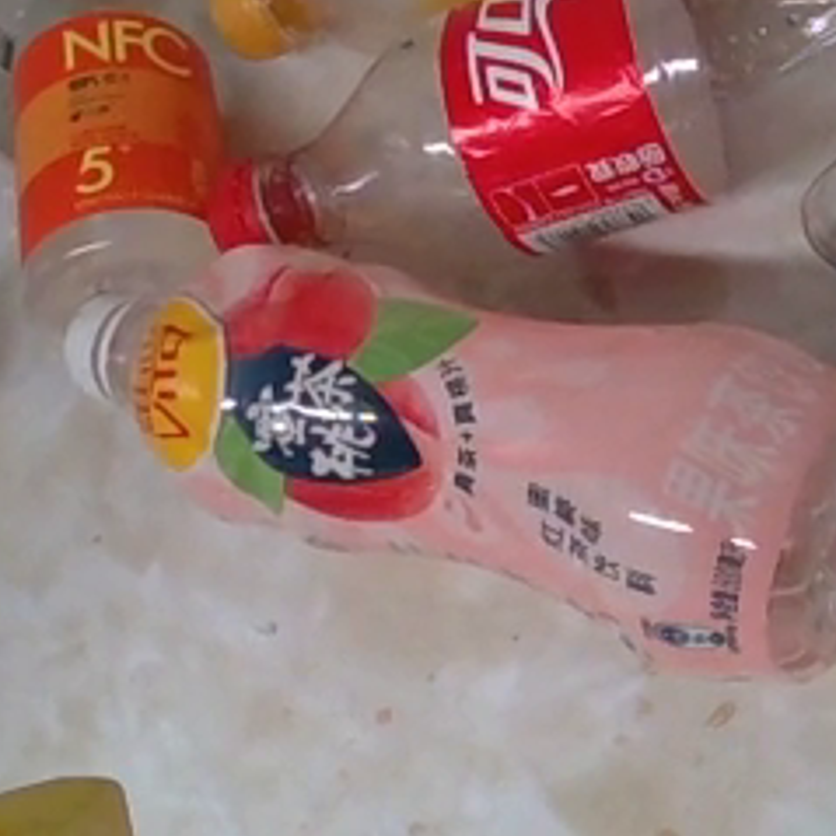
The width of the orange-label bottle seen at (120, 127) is 54 millimeters.
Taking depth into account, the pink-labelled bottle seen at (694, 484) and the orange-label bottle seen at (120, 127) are 200 millimeters apart.
